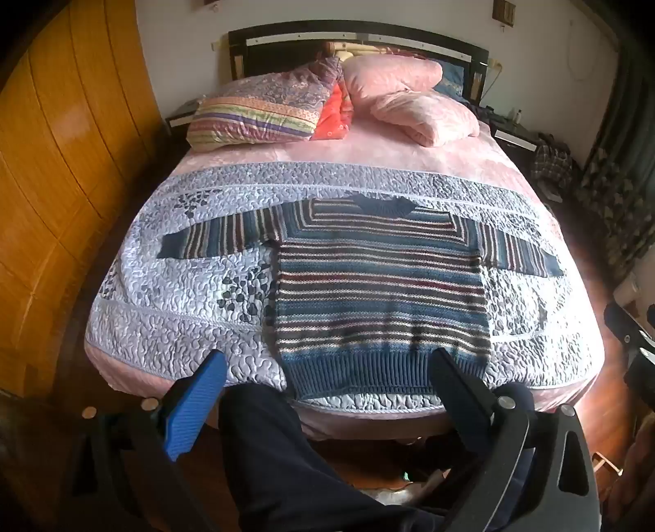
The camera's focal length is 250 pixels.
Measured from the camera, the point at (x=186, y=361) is 442 mm away.
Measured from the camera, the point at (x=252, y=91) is 768 mm away.
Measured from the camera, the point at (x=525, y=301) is 515 mm away.
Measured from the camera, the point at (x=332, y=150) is 884 mm away.
